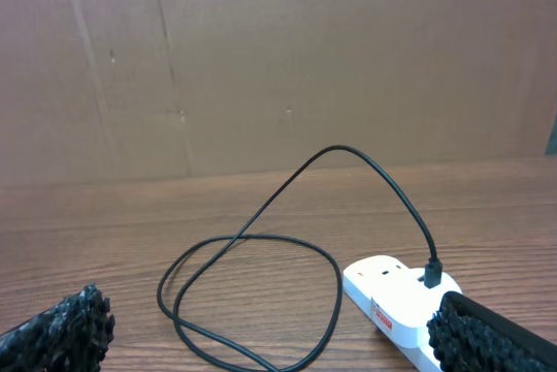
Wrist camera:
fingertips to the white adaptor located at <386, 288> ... 8 inches
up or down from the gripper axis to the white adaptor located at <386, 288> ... down
